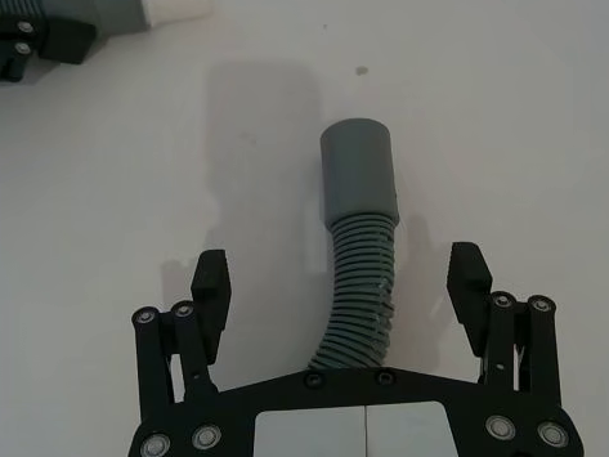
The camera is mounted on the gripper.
depth from camera for the white matte table seen at [574, 94]
[inches] Digits only.
9.7
quick q: pixel [84, 3] under 20 in from the cam? Reply YES or NO.
YES
Depth to pixel [222, 35], please. [inches] Digits only.
9.5
